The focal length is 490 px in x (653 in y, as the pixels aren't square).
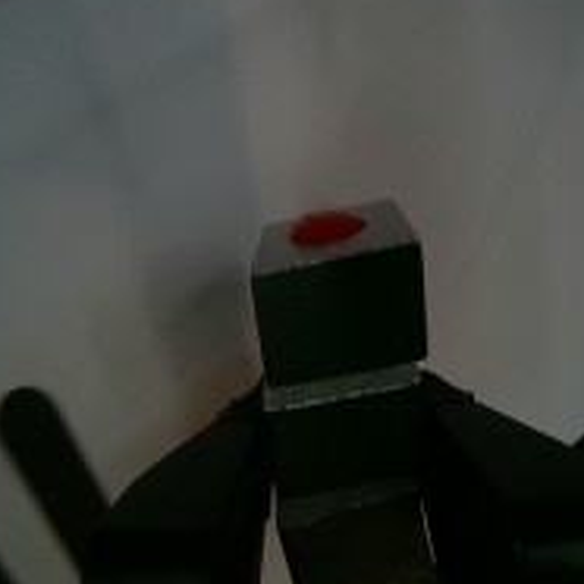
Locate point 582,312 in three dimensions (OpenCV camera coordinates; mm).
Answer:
(184, 10, 302)

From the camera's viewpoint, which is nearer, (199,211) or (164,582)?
(164,582)

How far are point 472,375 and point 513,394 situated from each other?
0.038 m

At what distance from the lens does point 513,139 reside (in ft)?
0.823

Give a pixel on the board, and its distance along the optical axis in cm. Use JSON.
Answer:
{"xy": [133, 193], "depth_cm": 19.6}

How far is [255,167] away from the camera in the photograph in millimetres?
210

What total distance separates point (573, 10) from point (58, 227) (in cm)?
25.3

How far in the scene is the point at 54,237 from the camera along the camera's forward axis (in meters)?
0.191

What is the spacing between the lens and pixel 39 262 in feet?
0.626

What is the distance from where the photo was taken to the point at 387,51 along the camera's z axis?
0.709 feet

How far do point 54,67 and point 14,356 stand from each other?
8.4 centimetres

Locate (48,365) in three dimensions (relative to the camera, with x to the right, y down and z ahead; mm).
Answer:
(-98, 22, 201)

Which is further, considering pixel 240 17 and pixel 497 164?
pixel 497 164

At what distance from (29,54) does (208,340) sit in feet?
0.345

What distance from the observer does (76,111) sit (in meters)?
0.183

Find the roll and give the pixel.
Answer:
(340, 312)

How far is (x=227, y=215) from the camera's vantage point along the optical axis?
0.689 ft

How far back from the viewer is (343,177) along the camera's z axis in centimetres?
22.3

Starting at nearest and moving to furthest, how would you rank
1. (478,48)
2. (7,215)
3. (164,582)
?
1. (164,582)
2. (7,215)
3. (478,48)
